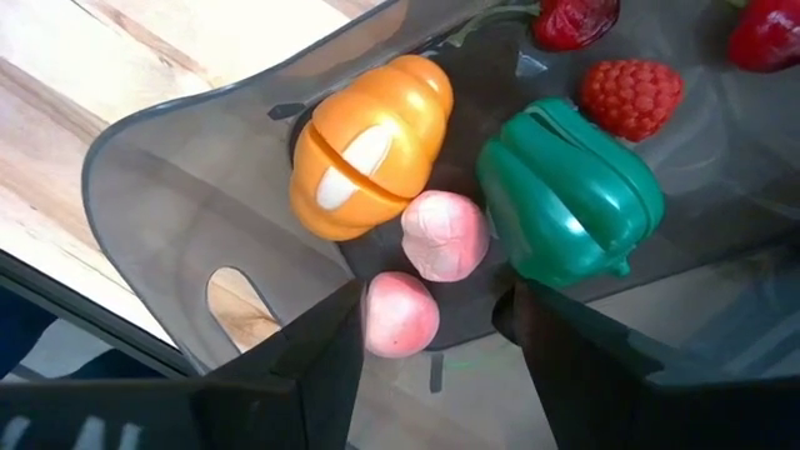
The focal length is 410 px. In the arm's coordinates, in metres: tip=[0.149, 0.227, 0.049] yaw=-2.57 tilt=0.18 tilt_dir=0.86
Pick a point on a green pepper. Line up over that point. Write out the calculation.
Green pepper: at (569, 194)
Where the gripper would land: (454, 249)
Gap right in the picture ≈ 0.030 m
Gap up in the picture ≈ 0.026 m
Picture right, in the arm's axes = (cos(yaw), sin(yaw)) = (cos(-2.57), sin(-2.57)) = (-0.841, -0.541)
Picture up, in the arm's axes = (-sin(yaw), cos(yaw)) = (0.541, -0.841)
Move = gap right · picture right + gap up · picture up = 0.030 · (-0.841, -0.541) + 0.026 · (0.541, -0.841) = (-0.011, -0.038) m
Target = tip + move = (0.149, 0.227) + (-0.011, -0.038) = (0.138, 0.189) m
Length of the move = √((-0.011)² + (-0.038)²) = 0.040 m
Lined up before the move (within 0.02 m)? 0.040 ≥ 0.02, so no
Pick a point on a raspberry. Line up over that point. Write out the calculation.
Raspberry: at (631, 93)
Where the gripper would land: (454, 249)
Gap right in the picture ≈ 0.048 m
Gap up in the picture ≈ 0.050 m
Picture right, in the arm's axes = (cos(yaw), sin(yaw)) = (cos(-2.57), sin(-2.57)) = (-0.841, -0.541)
Picture up, in the arm's axes = (-sin(yaw), cos(yaw)) = (0.541, -0.841)
Move = gap right · picture right + gap up · picture up = 0.048 · (-0.841, -0.541) + 0.050 · (0.541, -0.841) = (-0.013, -0.068) m
Target = tip + move = (0.149, 0.227) + (-0.013, -0.068) = (0.136, 0.159) m
Length of the move = √((-0.013)² + (-0.068)²) = 0.069 m
Lined up before the move (within 0.02 m)? 0.069 ≥ 0.02, so no
